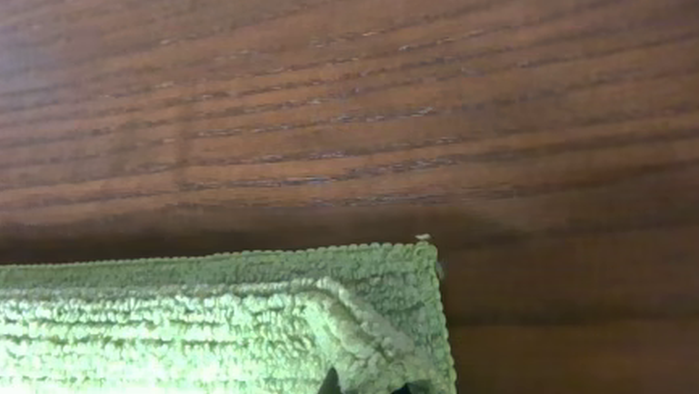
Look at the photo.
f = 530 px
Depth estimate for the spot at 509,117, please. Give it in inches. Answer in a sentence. Relative to the camera, the spot at 509,117 sits at a depth of 4.6 in.
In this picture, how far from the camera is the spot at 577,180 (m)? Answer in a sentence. From where the picture was taken, the spot at 577,180 is about 0.110 m away.
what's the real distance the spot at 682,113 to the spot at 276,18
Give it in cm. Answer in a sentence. The spot at 682,113 and the spot at 276,18 sit about 10.1 cm from each other.
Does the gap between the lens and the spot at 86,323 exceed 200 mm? No.
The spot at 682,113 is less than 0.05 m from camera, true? No.
